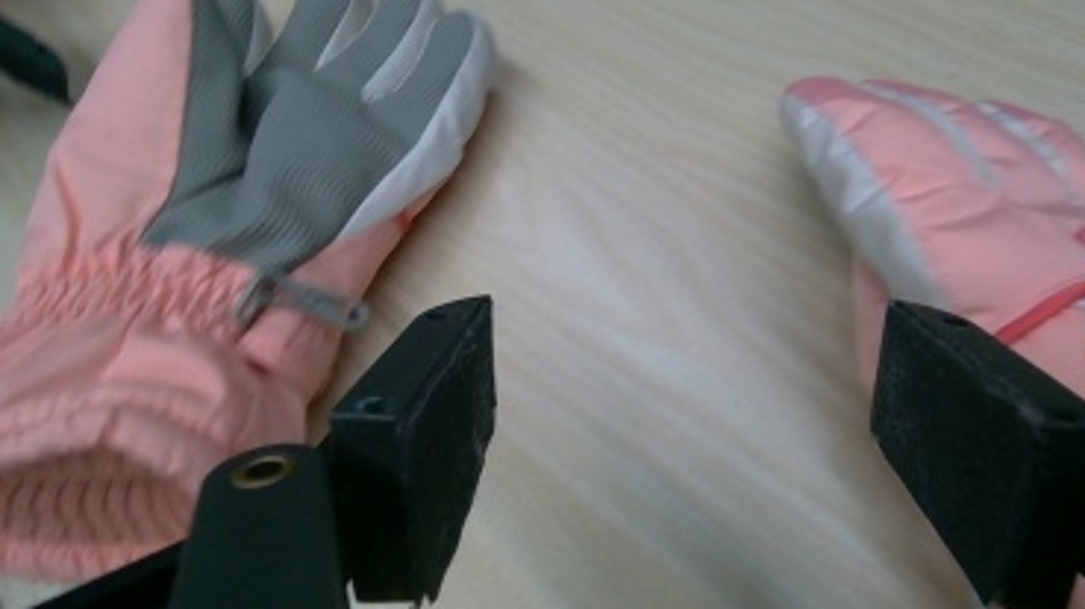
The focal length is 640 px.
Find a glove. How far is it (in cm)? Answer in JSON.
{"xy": [254, 157], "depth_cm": 17.8}
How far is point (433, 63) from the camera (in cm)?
20.4
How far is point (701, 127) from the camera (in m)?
0.226
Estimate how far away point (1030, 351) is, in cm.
12.7
